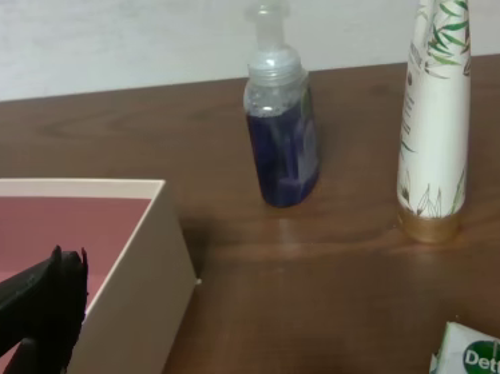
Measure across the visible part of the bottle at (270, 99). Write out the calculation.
Actual size ≈ 5.4 cm
Opposite edges: (243, 104), (310, 94)
Size in pixels = √((310 − 243)² + (104 − 94)²) = 68 px
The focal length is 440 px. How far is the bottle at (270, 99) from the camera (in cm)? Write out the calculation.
Distance = focal length × actual size / size in pixels = 440 × 5.4 / 68 = 34.9 cm
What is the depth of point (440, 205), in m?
0.298
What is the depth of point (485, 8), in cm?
55.6
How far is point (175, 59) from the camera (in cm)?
58.7
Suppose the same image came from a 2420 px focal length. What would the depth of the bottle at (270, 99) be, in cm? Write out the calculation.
Distance = focal length × actual size / size in pixels = 2420 × 5.4 / 68 = 192.2 cm
